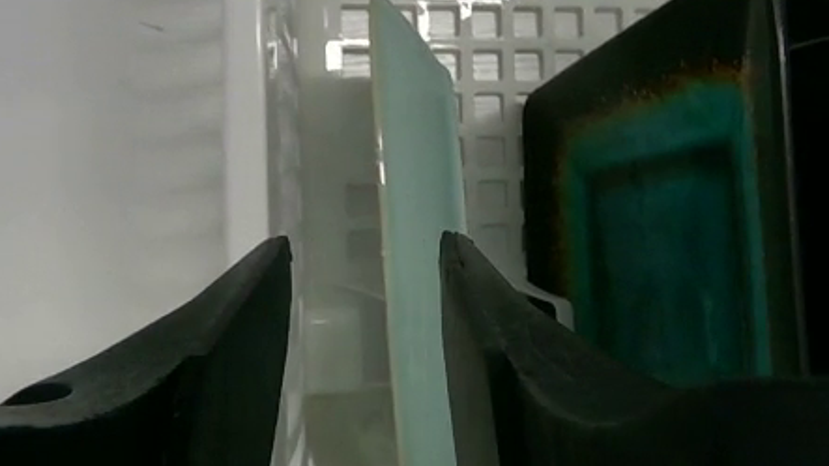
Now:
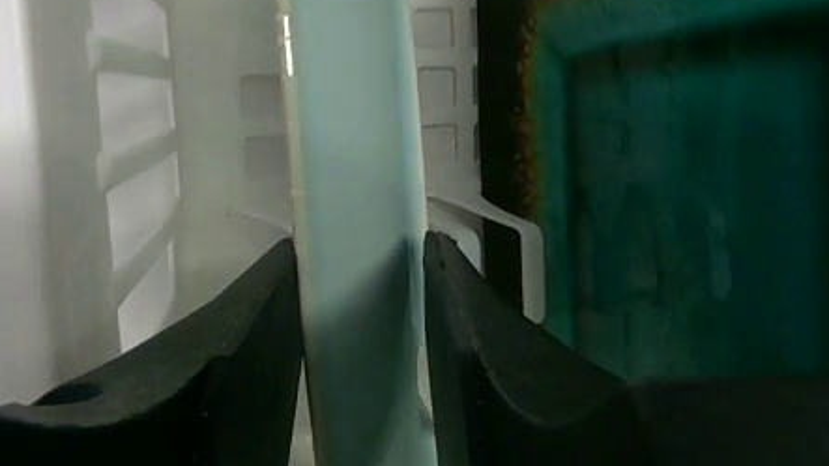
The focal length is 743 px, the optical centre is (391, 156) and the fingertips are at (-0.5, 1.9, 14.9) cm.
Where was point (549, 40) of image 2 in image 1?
[574, 161]
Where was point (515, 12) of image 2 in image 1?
[550, 139]
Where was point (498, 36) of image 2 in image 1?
[539, 157]
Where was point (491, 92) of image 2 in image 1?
[533, 199]
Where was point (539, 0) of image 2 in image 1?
[566, 132]
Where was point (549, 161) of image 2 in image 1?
[577, 252]
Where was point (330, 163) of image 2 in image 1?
[406, 237]
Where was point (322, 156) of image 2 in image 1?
[401, 231]
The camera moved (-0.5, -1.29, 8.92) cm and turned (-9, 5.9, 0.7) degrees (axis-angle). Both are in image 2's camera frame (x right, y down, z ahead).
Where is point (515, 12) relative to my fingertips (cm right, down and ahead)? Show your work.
In image 1: (550, 139)
Lens distortion: small
Without the rotation = (550, 139) rotated by (9, -5.9, -0.7) degrees = (472, 21)
Parallax in x = 472 − 515 = -43 px
Pixels from centre = 472 − 391 = 81 px
Depth = (focal length × move right − pixels from centre × move ahead) / parallax = (743 × (-0.5) − 81 × 8.92) / (-43) = (-371.5 − 722.52) / (-43) = -1094.02 / (-43) = 25.4 cm
Right of the camera = (x − centre x) × depth / focal length = (515 − 391) × 25.4 / 743 = 4.2 cm
Down from the camera = (y − centre y) × depth / focal length = (12 − 156) × 25.4 / 743 = -4.9 cm
From the fingertips = (right, down, depth) − fingertips = (4.2, -4.9, 25.4) − (-0.5, 1.9, 14.9) = (4.7, -6.8, 10.5) cm
If I closed now, would that point be between the fingertips? no
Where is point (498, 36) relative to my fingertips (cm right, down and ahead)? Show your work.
In image 1: (539, 157)
Lens distortion: small
Without the rotation = (539, 157) rotated by (9, -5.9, -0.7) degrees = (461, 39)
Parallax in x = 461 − 498 = -37 px
Pixels from centre = 461 − 391 = 70 px
Depth = (focal length × move right − pixels from centre × move ahead) / parallax = (743 × (-0.5) − 70 × 8.92) / (-37) = (-371.5 − 624.4) / (-37) = -995.9 / (-37) = 26.9 cm
Right of the camera = (x − centre x) × depth / focal length = (498 − 391) × 26.9 / 743 = 3.9 cm
Down from the camera = (y − centre y) × depth / focal length = (36 − 156) × 26.9 / 743 = -4.3 cm
From the fingertips = (right, down, depth) − fingertips = (3.9, -4.3, 26.9) − (-0.5, 1.9, 14.9) = (4.4, -6.2, 12.0) cm
If I closed now, would that point be between the fingertips? no
